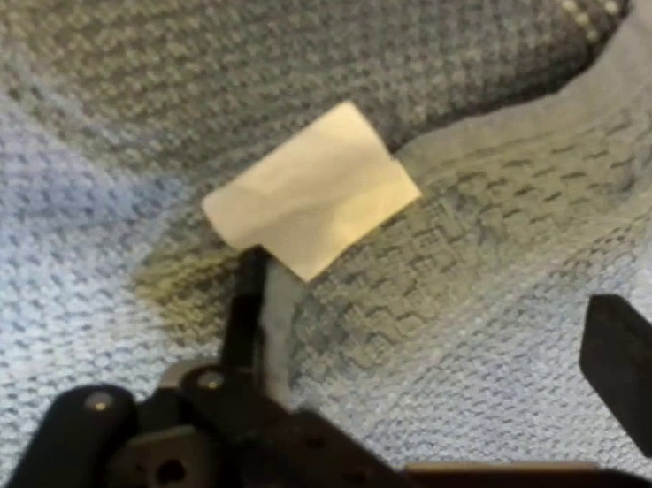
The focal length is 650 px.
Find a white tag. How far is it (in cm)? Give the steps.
Pixel: (310, 193)
Edge pixels: (239, 251), (387, 149)
Apparent span = √((387 − 239)² + (251 − 149)²) = 180 px
Actual span ≈ 4.0 cm
Depth = focal length × actual span / apparent span = 650 × 4.0 / 180 = 14.4 cm
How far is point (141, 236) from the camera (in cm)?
14.7
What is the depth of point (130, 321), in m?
0.156
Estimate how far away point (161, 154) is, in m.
0.142
